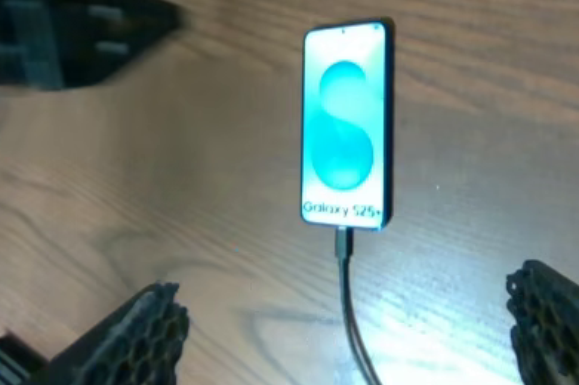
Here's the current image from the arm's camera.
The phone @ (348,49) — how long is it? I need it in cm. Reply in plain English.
The longest visible dimension of the phone @ (348,49) is 16 cm.
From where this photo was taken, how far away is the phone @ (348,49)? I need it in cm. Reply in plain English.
In this image, the depth of the phone @ (348,49) is roughly 38 cm.
